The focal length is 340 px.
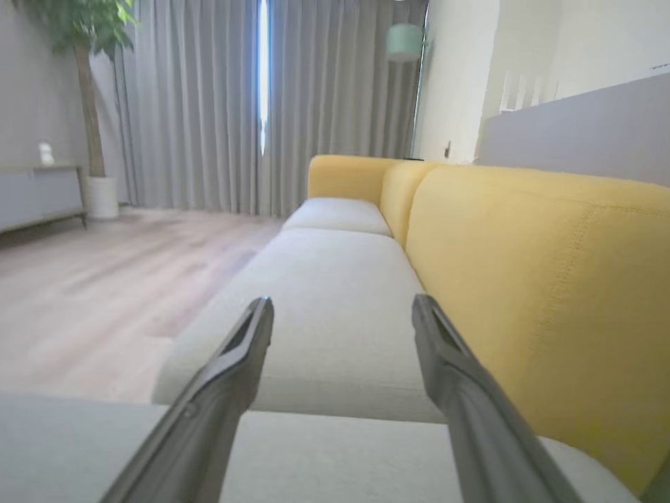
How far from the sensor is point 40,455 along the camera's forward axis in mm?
326

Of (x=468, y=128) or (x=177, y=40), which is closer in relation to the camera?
(x=468, y=128)

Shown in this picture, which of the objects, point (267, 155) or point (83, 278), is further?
point (267, 155)

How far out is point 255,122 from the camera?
136.16 inches

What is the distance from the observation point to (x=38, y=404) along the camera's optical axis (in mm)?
412

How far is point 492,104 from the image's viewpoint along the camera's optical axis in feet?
5.233

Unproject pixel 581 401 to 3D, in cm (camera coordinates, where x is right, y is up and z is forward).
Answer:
(36.4, -22.0, 47.9)

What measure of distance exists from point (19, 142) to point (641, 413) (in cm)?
346.3

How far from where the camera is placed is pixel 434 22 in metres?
2.889

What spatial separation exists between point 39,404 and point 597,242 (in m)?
0.744

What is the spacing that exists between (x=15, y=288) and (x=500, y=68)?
7.945ft

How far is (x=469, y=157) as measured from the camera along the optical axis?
1721mm

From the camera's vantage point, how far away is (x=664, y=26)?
0.951m

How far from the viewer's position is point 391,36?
9.078 feet

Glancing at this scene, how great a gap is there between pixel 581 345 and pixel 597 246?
13.8cm

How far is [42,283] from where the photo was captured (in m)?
1.641

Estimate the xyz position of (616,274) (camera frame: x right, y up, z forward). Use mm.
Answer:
(365, -29, 433)

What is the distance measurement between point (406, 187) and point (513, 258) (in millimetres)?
1118

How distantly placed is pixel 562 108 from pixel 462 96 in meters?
1.018

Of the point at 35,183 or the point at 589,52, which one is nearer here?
the point at 589,52

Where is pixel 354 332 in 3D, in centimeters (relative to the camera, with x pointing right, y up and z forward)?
(3.7, -15.5, 65.0)

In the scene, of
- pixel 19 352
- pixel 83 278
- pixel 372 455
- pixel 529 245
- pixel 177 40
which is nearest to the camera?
pixel 372 455

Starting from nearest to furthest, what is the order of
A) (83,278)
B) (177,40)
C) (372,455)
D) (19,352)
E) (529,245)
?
(372,455), (529,245), (19,352), (83,278), (177,40)
